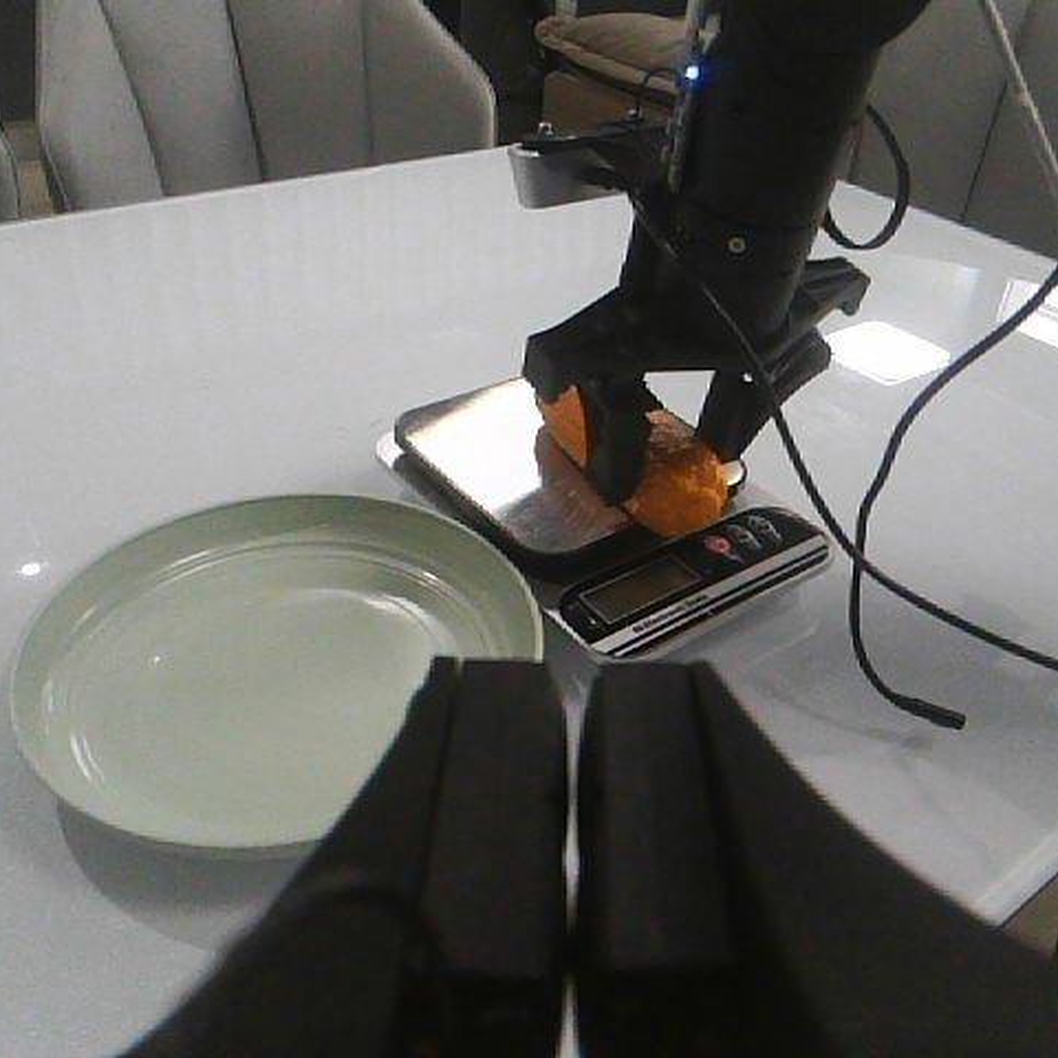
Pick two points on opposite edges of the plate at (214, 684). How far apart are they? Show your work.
Actual span ≈ 19.2 cm
Opposite edges: (73, 808), (433, 514)
Apparent span = √((433 − 73)² + (808 − 514)²) = 465 px
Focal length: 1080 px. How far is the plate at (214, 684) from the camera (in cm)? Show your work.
Depth = focal length × actual span ÷ apparent span = 1080 × 19.2 ÷ 465 = 44.6 cm
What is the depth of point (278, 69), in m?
1.191
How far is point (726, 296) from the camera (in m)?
0.390
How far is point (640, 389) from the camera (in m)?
0.432
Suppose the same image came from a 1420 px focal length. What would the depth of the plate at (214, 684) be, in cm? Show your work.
Depth = focal length × actual span ÷ apparent span = 1420 × 19.2 ÷ 465 = 58.6 cm
